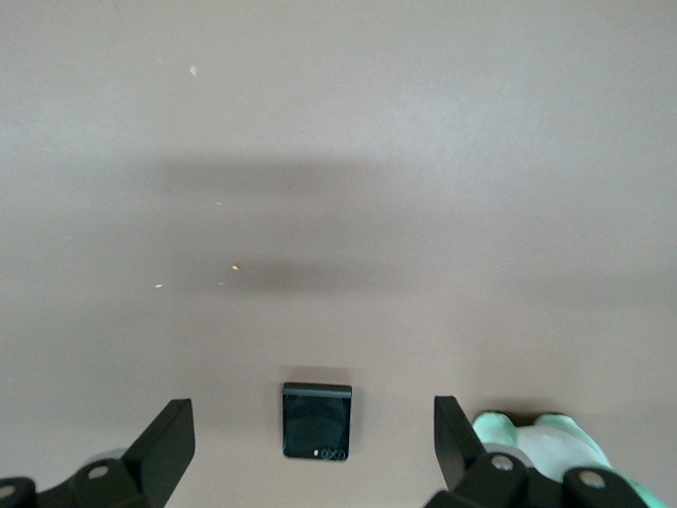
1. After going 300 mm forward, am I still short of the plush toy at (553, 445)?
no
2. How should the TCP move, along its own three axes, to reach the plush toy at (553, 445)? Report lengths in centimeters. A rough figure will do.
right 20 cm / down 13 cm / forward 18 cm
